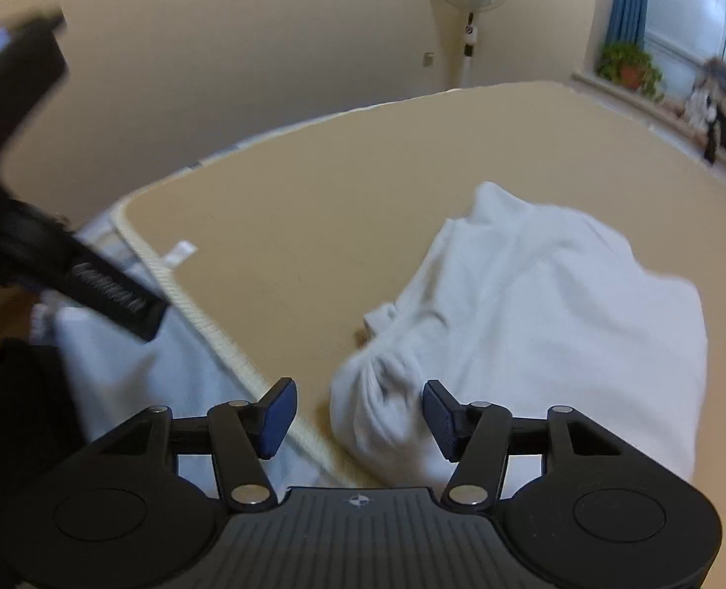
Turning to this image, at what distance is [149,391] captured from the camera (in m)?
0.201

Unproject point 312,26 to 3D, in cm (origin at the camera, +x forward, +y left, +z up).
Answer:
(115.8, 18.9, 103.3)

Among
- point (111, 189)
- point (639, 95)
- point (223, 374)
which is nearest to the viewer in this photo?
point (223, 374)

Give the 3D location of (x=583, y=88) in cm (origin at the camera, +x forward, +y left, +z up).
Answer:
(143.4, -111.8, 104.8)

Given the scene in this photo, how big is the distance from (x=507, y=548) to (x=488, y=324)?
0.168 metres

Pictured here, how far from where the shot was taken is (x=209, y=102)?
1109mm

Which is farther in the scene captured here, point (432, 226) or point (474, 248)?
point (432, 226)

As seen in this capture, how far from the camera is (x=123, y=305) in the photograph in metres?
0.139

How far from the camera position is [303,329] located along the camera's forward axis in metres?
0.243

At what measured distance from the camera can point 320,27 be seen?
46.52 inches

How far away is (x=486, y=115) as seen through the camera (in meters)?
0.604

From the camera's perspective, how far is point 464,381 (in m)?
0.164

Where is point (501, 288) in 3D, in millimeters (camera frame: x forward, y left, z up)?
(219, -85, 4)

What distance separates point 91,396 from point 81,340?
5.2cm

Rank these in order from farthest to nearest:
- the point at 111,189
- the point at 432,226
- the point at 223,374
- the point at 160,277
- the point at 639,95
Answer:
the point at 639,95 > the point at 111,189 > the point at 432,226 > the point at 160,277 > the point at 223,374

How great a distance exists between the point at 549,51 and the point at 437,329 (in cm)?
198.1

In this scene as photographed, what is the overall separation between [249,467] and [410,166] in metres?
0.400

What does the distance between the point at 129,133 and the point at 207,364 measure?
3.787 ft

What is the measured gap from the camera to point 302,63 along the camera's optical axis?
4.110ft

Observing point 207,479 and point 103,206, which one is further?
point 103,206

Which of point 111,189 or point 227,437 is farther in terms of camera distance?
point 111,189

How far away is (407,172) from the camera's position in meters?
0.403

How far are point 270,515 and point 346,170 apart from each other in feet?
1.260
